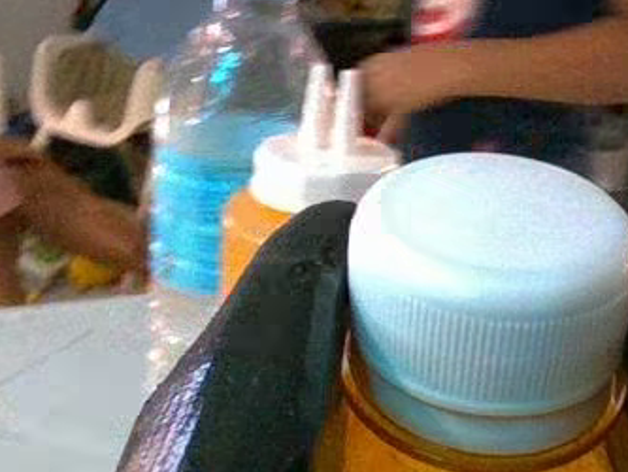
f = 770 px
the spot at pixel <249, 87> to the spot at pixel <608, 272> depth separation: 0.19 m
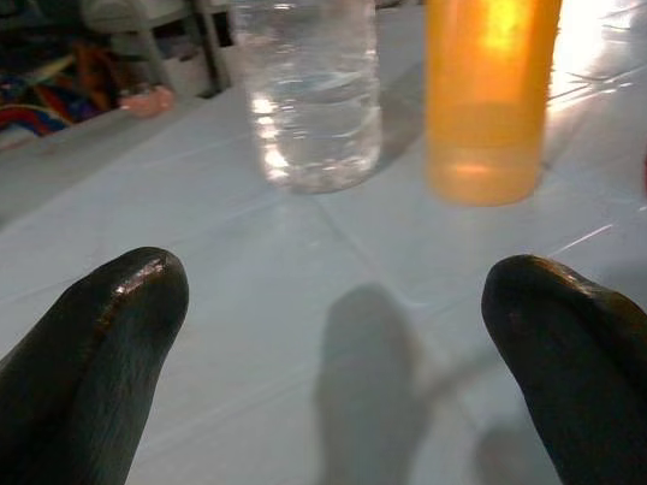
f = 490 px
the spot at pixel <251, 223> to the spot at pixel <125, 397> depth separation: 0.18 m
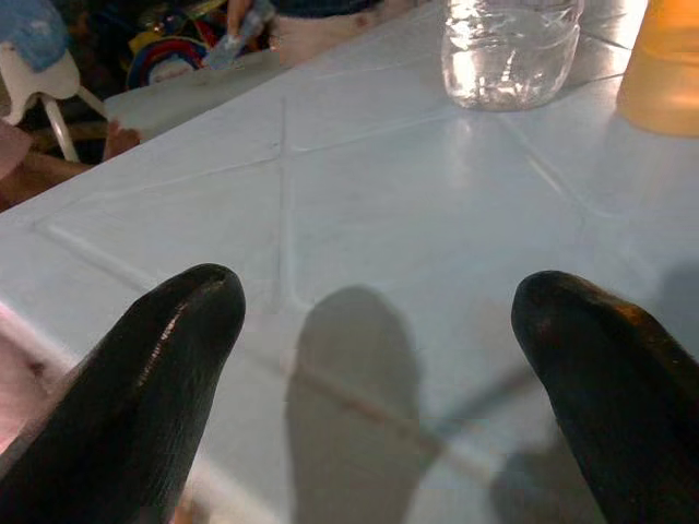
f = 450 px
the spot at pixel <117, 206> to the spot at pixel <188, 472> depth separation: 0.14 m
